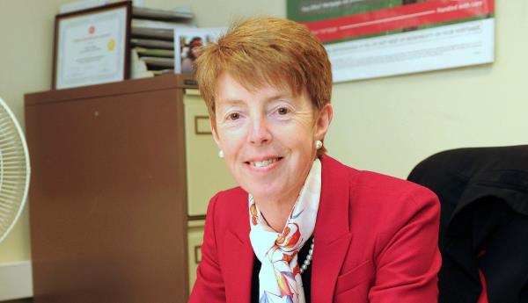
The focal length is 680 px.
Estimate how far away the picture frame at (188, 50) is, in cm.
235.9
